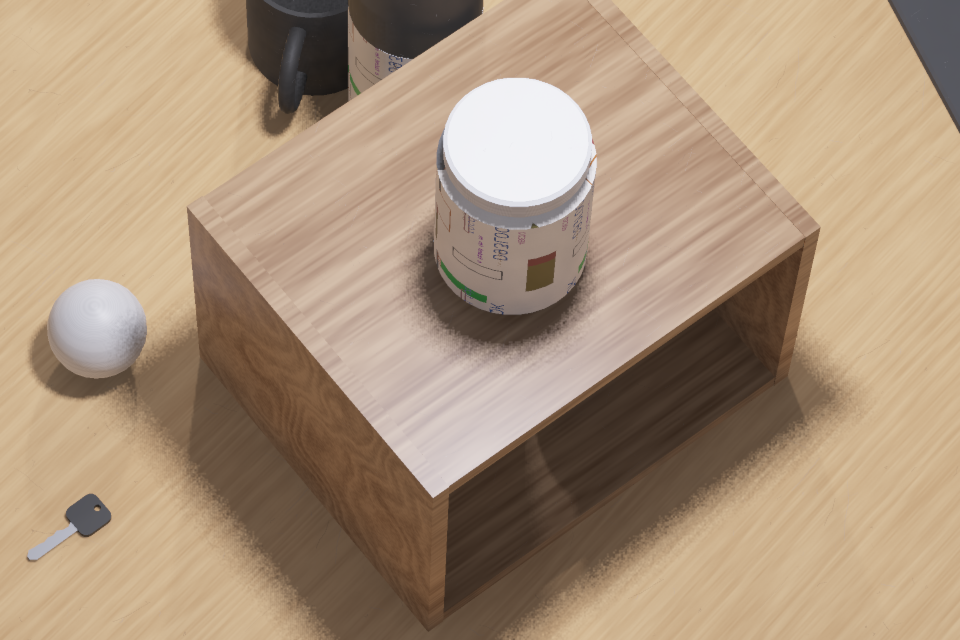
The estimated depth of the point at <678, 510> from the camera is 216 centimeters.
The distance between the lens and the ball near <97, 328> is 214 centimeters.
Between the ball near <97, 328> and the key near <79, 523>, the distance is 11 centimeters.
